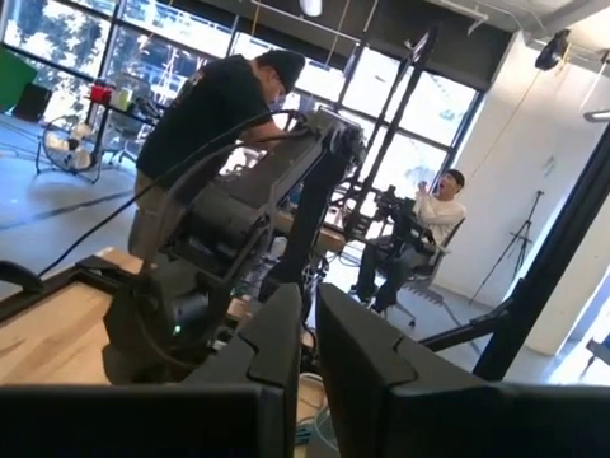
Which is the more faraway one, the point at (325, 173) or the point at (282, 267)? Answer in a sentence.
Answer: The point at (282, 267) is further.
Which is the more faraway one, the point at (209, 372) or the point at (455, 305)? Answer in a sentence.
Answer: The point at (455, 305) is further.
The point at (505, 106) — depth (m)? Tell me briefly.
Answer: 4.42 metres or so.
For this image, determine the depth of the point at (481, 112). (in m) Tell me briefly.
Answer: 4.45 metres or so.
